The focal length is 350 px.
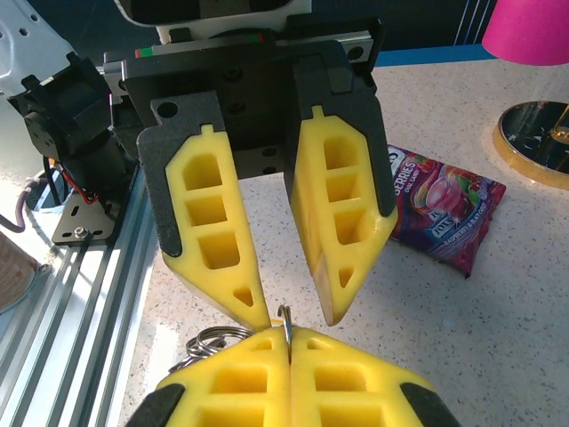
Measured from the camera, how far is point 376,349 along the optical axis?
29.9 centimetres

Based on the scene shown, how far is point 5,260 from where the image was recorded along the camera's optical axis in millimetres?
319

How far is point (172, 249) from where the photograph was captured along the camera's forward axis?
0.10 m

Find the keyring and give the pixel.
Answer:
[284,315]

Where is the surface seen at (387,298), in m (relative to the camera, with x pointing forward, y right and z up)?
(0.328, 0.096, -0.077)

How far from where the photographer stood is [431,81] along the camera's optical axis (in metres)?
0.56

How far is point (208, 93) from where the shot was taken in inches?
4.35

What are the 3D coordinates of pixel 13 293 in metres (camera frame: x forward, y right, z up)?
(0.332, -0.263, -0.073)

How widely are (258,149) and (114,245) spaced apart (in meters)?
0.30

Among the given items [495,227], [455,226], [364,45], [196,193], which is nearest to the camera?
[196,193]

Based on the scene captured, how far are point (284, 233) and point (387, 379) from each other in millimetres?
319

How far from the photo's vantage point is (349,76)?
11.4 centimetres

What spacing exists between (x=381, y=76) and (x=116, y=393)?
0.57 meters

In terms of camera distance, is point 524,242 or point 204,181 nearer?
point 204,181

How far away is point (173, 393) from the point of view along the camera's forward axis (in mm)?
61

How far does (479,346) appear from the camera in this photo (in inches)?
11.64

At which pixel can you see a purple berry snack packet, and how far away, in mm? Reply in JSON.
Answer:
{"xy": [440, 213], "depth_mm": 351}

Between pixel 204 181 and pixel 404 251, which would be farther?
pixel 404 251

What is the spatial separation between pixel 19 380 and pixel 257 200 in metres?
0.28
